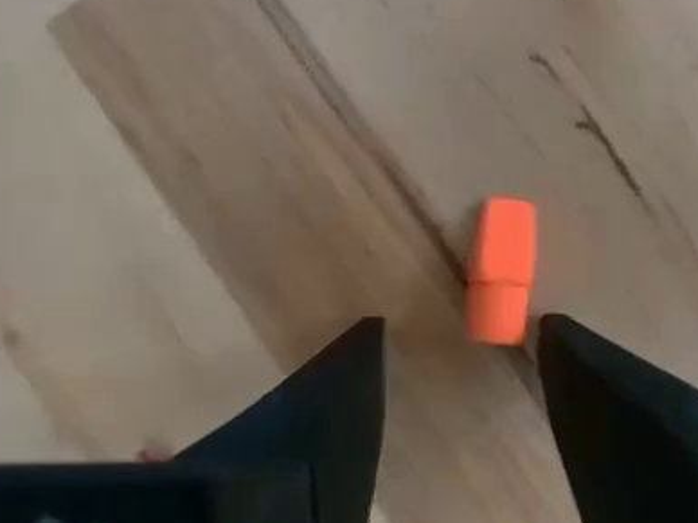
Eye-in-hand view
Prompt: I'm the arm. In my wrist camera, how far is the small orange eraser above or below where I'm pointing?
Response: Up: 1.5 cm

